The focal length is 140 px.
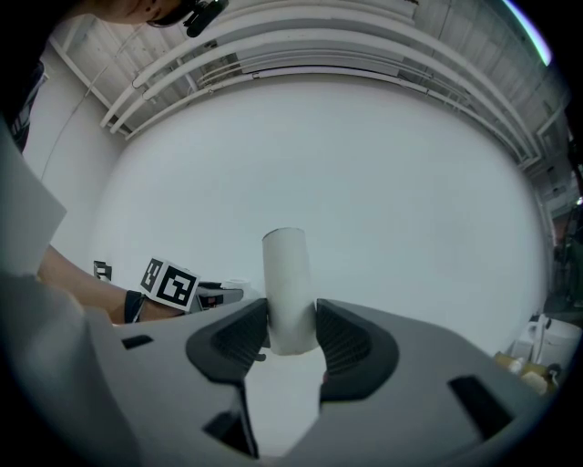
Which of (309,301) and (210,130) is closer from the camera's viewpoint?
(309,301)

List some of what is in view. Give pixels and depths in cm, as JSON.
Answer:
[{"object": "smooth pale cardboard tube", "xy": [289, 284], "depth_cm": 10.6}]

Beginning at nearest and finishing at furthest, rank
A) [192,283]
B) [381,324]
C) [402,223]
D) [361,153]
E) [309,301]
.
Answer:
1. [381,324]
2. [309,301]
3. [192,283]
4. [402,223]
5. [361,153]

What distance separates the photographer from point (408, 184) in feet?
1.31

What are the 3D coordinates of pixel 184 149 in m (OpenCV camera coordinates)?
(-0.598, -0.450, 0.584)

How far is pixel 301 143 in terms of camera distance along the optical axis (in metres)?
0.49

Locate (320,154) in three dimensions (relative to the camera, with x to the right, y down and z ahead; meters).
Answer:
(0.104, -0.277, 0.464)

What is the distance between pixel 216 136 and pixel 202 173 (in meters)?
0.24

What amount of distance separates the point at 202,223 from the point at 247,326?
472 mm

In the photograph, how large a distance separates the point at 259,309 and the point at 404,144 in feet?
2.54

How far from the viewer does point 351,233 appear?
0.38 m

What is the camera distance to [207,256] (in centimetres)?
40.6

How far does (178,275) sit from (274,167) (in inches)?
17.13

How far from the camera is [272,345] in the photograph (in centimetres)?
9.8

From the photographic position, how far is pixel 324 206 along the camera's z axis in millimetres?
408

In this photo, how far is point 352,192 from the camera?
16.21 inches

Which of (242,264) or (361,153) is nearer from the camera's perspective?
(242,264)

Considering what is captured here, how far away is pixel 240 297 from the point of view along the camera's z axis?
271 millimetres
